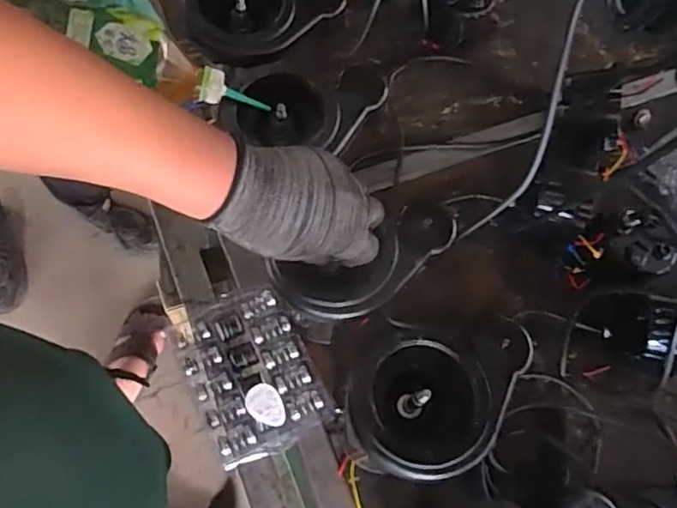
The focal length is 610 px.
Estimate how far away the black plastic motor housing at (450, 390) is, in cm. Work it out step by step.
Opposite edges: (350, 370), (528, 370)
Physical span: about 15.1 cm
Span in the image = 528 - 350 = 178 px
Depth = focal length * physical span / span in the image = 610 * 15.1 / 178 = 51.7 cm
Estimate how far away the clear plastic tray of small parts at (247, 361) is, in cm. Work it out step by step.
Opposite edges: (219, 299), (285, 448)
Physical span: about 17.5 cm
Span in the image = sqrt((285 - 219)^2 + (448 - 299)^2) = 163 px
Depth = focal length * physical span / span in the image = 610 * 17.5 / 163 = 65.5 cm
